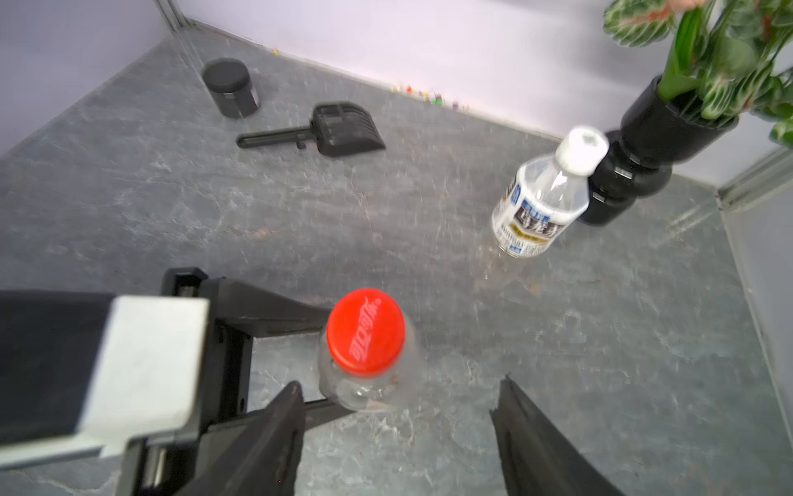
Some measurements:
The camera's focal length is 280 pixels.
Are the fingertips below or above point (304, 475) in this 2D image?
Above

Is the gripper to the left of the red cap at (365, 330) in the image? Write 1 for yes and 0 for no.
0

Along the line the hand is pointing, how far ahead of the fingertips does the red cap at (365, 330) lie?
Approximately 0.015 m

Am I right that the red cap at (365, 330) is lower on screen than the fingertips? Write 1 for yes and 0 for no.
0

